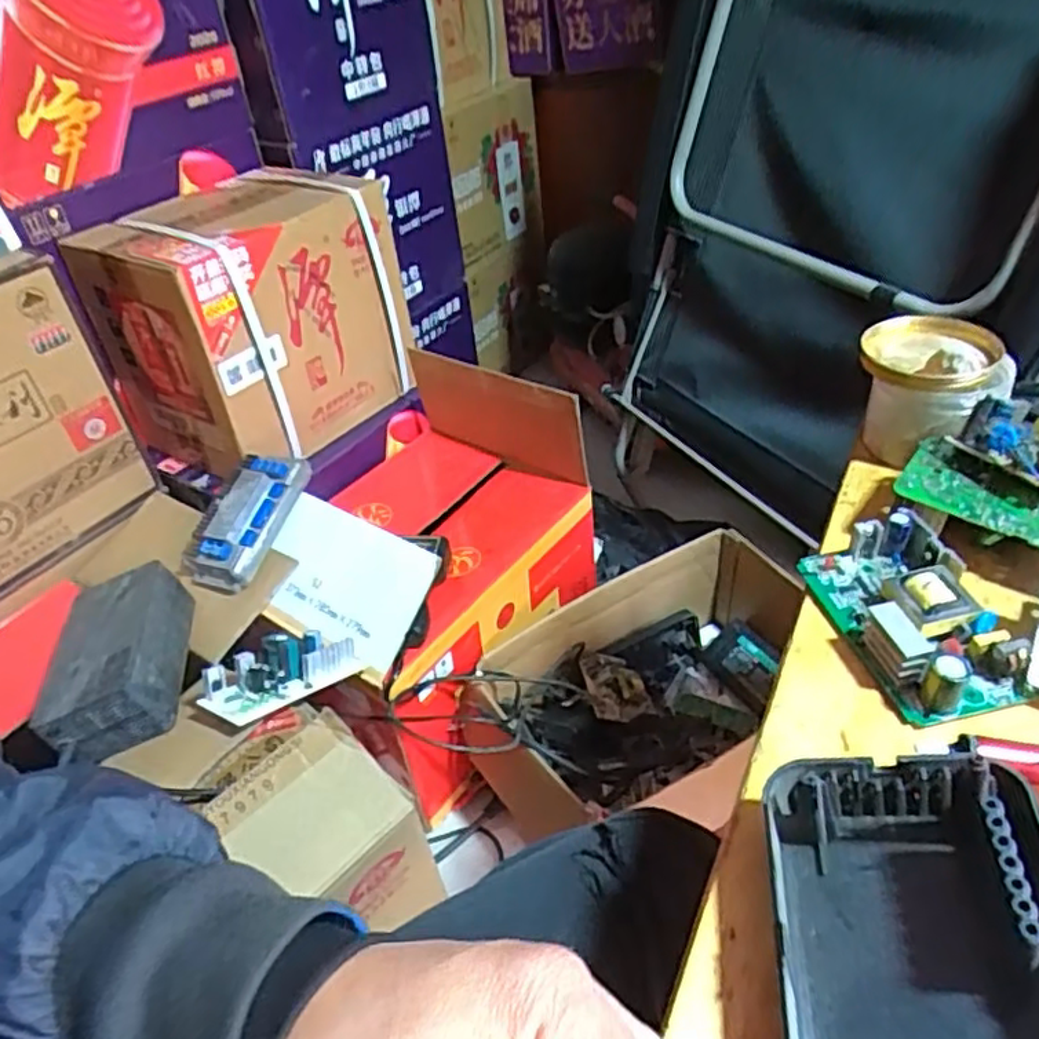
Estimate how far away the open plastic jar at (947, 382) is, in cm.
54.4
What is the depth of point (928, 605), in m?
0.410
